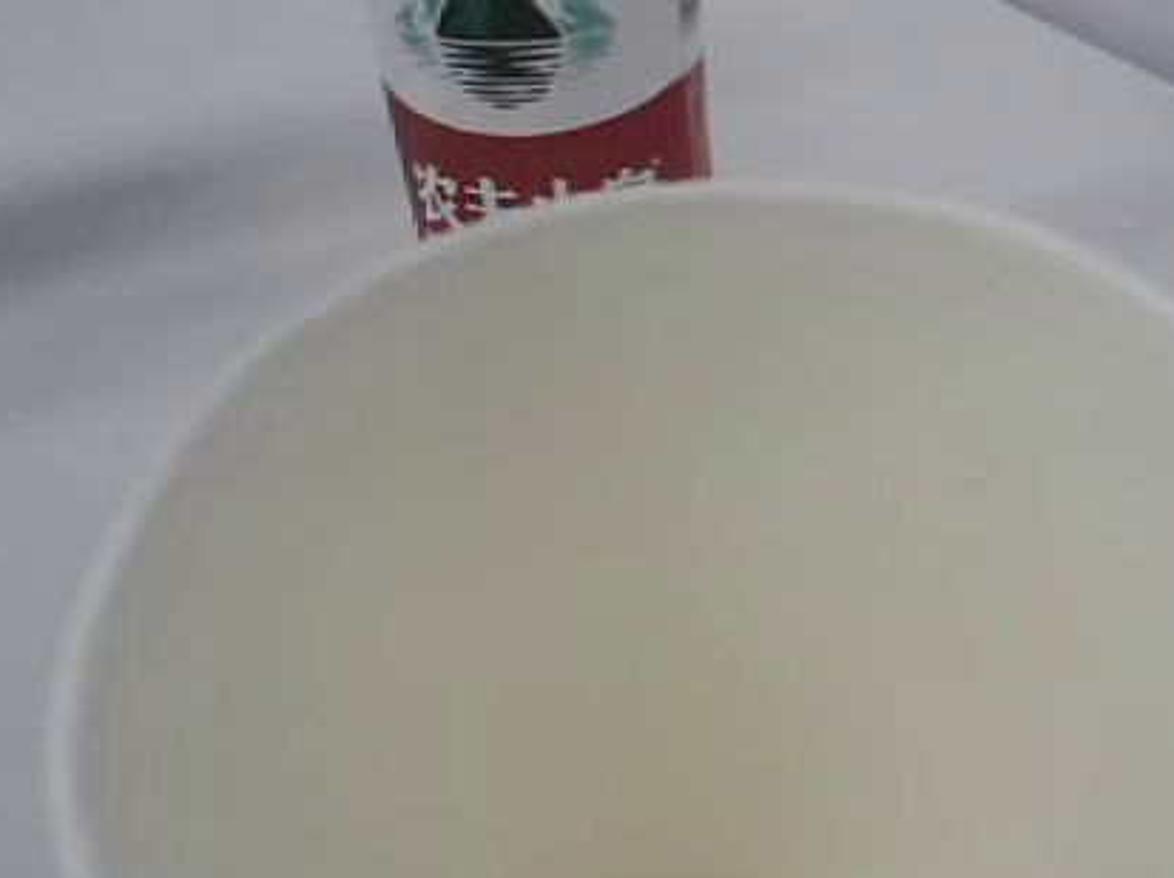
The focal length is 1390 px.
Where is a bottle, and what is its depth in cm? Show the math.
Location: (547, 80)
Opposite edges: (386, 98), (701, 35)
Span in the image = sqrt((701 - 386)^2 + (98 - 35)^2) = 321 px
True span: about 6.0 cm
Depth = focal length * true span / span in the image = 1390 * 6.0 / 321 = 26.0 cm
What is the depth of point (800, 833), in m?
0.152
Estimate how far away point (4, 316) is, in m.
0.404
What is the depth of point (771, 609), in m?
0.130
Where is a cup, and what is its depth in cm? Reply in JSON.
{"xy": [717, 723], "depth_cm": 14.1}
